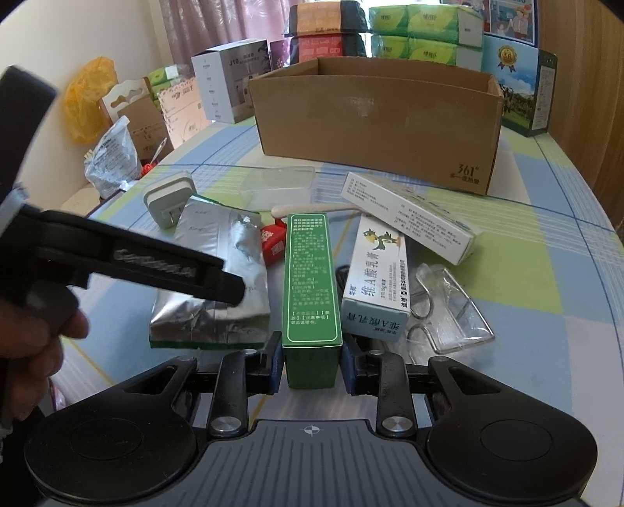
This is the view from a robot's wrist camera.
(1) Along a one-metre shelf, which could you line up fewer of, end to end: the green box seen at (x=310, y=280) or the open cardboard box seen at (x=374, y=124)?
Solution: the open cardboard box
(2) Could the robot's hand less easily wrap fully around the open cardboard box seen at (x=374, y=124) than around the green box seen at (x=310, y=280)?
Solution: yes
